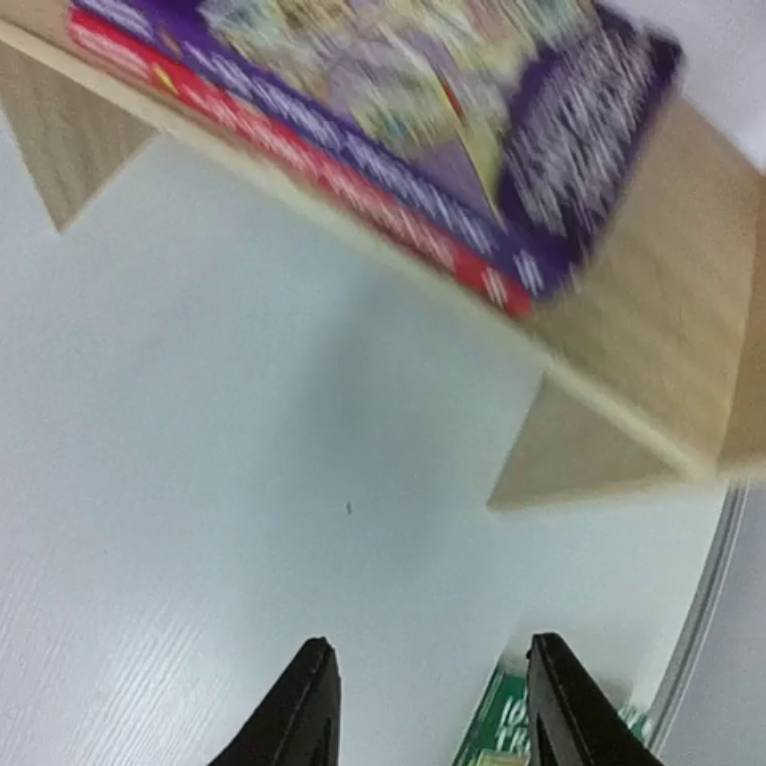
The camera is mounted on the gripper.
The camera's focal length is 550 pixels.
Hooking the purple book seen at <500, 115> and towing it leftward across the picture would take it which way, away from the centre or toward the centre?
toward the centre
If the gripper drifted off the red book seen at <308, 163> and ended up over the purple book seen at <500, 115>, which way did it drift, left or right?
right
